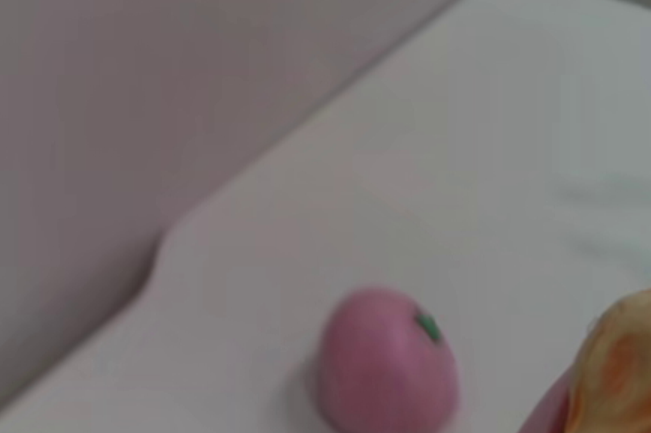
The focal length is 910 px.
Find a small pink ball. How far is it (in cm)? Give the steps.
Pixel: (387, 393)
Edge pixels: (318, 369), (455, 369)
Size in the image = 455 - 318 = 137 px
Physical size ~ 6.0 cm
Distance = focal length * physical size / size in the image = 910 * 6.0 / 137 = 39.9 cm
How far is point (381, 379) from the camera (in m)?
0.377
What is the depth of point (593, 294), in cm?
44.8
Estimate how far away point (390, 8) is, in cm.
64.5
